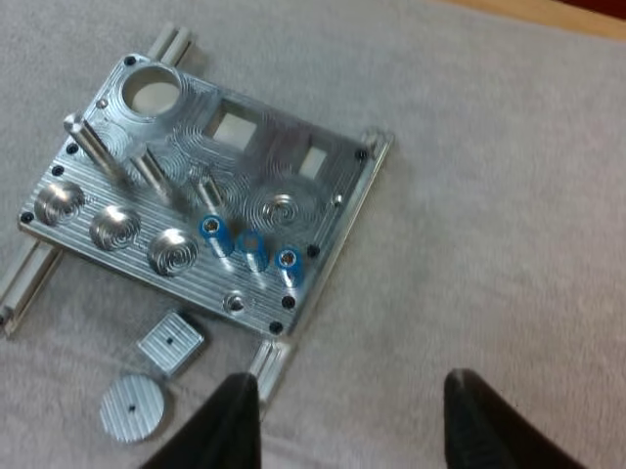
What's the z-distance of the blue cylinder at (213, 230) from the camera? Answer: Estimated at 0.446 m.
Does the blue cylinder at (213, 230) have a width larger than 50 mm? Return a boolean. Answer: False
